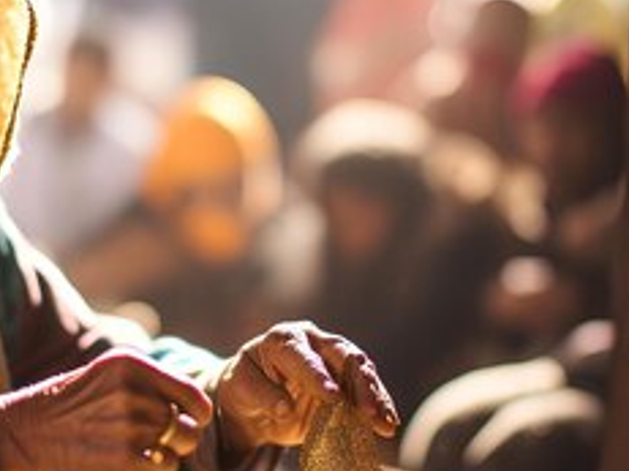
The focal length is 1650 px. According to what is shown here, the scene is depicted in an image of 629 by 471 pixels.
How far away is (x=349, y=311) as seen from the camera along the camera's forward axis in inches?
242

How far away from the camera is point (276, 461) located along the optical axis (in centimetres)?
253

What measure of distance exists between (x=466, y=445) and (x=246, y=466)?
2244mm

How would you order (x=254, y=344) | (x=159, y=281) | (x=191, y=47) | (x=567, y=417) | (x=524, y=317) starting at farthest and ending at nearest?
(x=191, y=47), (x=159, y=281), (x=524, y=317), (x=567, y=417), (x=254, y=344)

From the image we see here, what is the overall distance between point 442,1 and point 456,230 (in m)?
3.18

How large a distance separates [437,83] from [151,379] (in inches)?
242

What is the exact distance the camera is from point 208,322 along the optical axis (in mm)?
7092

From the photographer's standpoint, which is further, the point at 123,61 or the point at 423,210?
the point at 123,61

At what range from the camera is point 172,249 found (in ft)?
23.8

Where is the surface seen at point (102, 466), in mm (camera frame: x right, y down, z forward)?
(-249, 272, 1916)

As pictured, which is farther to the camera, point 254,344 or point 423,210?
point 423,210

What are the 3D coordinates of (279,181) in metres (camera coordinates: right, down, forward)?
(-0.17, -0.26, 7.96)

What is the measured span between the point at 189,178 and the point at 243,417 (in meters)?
4.98

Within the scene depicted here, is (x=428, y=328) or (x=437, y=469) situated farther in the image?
(x=428, y=328)

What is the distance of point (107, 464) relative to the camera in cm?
191

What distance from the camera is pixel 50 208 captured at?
7808 millimetres

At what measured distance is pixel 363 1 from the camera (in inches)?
347

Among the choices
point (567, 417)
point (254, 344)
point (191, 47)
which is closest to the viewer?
point (254, 344)

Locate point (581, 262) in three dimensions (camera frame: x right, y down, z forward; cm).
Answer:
(97, 10, 611)

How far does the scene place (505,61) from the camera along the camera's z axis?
7.78 m

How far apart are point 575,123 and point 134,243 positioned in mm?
2078

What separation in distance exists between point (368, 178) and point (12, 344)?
3.63 meters

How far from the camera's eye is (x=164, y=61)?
9.26 metres
